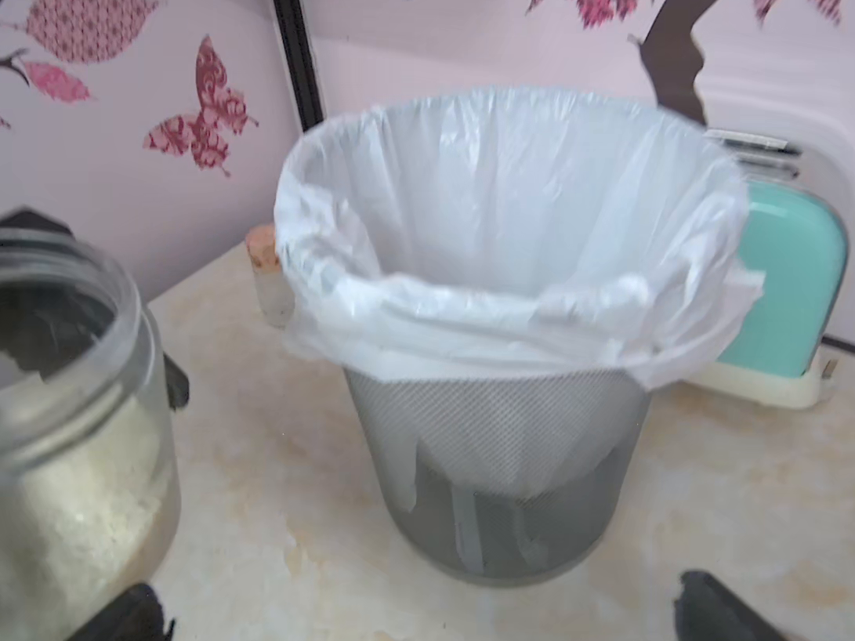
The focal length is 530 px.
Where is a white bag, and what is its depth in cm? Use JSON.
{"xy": [509, 234], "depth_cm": 43.4}
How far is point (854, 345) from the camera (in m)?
0.599
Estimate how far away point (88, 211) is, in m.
0.694
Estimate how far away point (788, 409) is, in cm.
51.1
